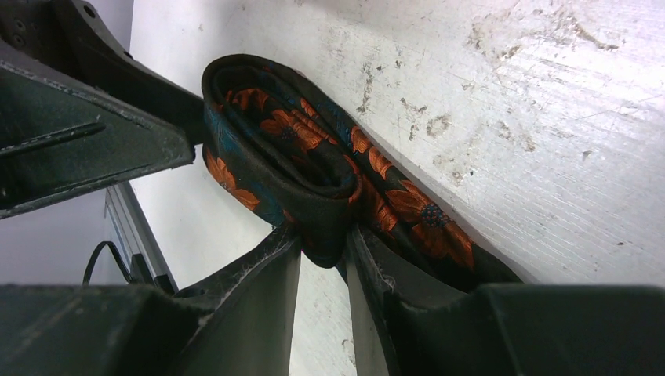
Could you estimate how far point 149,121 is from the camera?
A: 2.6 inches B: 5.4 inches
B
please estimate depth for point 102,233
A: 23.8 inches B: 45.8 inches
A
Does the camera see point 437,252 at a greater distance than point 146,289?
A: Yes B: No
A
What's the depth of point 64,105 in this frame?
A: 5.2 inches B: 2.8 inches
A
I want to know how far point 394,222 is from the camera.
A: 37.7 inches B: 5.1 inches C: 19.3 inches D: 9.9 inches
B
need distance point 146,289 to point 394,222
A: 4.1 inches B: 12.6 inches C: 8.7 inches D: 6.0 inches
A
